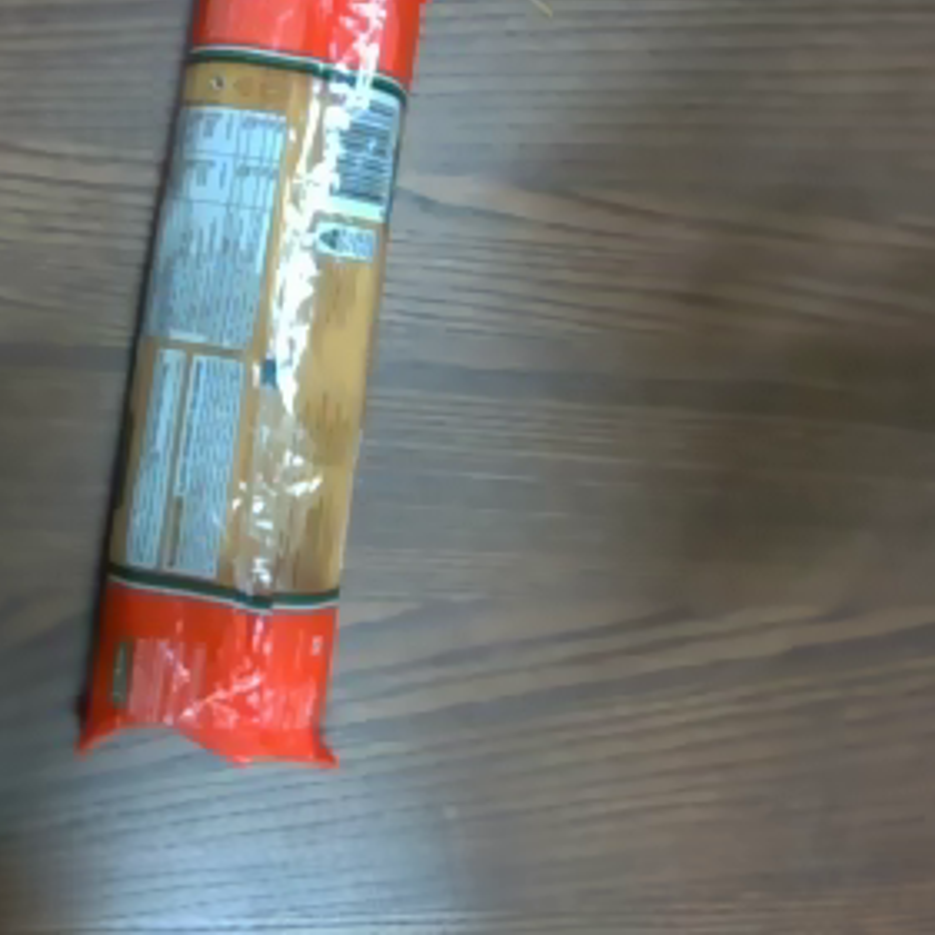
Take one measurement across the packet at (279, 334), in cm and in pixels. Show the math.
True size ~ 7.9 cm
Opposite edges: (142, 315), (369, 347)
Size in pixels = sqrt((369 - 142)**2 + (347 - 315)**2) = 229 px
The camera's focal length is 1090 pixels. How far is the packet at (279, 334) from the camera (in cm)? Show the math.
Depth = focal length * true size / size in pixels = 1090 * 7.9 / 229 = 37.6 cm
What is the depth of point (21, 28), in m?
0.384
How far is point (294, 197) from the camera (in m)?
0.362
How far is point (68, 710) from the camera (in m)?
0.390
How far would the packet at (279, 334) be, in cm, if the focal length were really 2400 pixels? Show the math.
Depth = focal length * true size / size in pixels = 2400 * 7.9 / 229 = 82.8 cm
